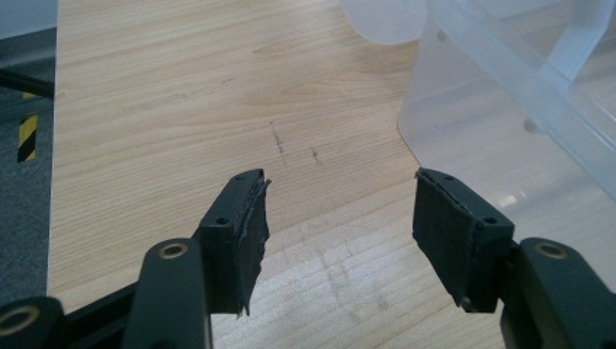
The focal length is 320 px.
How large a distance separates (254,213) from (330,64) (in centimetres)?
20.4

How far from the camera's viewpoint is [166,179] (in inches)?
8.17

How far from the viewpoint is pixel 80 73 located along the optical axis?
260 millimetres

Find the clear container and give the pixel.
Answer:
(523, 93)

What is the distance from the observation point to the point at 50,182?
0.893 metres

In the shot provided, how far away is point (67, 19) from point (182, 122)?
18.7 cm

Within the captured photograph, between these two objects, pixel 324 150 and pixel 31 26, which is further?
pixel 31 26

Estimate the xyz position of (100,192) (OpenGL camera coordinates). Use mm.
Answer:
(-135, -12, -203)

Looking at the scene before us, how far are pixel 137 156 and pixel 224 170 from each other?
0.064m

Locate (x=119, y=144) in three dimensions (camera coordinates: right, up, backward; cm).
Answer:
(-13.4, 2.1, -22.2)

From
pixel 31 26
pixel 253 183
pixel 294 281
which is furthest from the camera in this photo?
pixel 31 26

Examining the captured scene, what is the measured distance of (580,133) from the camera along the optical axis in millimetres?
100

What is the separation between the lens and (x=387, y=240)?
0.602 ft

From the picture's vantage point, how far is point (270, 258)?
18.0 centimetres

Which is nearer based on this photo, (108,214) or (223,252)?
(223,252)

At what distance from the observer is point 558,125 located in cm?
10.5

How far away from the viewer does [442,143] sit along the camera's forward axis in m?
0.182

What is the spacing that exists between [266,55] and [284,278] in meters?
0.185
